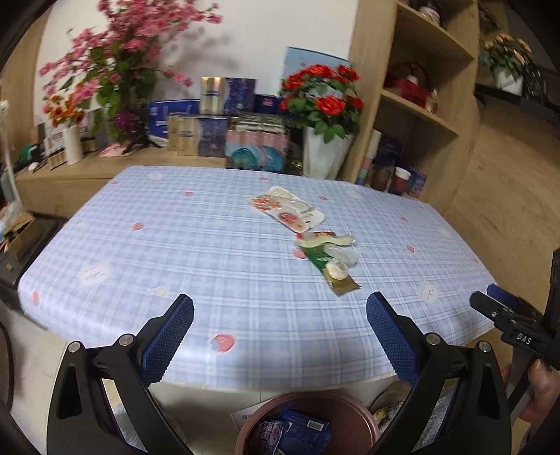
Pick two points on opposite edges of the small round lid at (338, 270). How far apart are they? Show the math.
Physical span ≈ 3.7 cm
Opposite edges: (331, 260), (344, 279)
Apparent span = sqrt((344 - 331)^2 + (279 - 260)^2) = 23 px
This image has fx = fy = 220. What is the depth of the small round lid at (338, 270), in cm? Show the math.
Distance from the camera = focal length * physical span / apparent span = 220 * 3.7 / 23 = 35.4 cm
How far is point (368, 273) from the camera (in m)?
0.371
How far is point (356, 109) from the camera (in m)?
0.590
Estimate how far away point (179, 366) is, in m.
0.200
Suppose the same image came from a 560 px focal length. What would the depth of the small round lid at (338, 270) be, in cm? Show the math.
Distance from the camera = focal length * physical span / apparent span = 560 * 3.7 / 23 = 90.1 cm
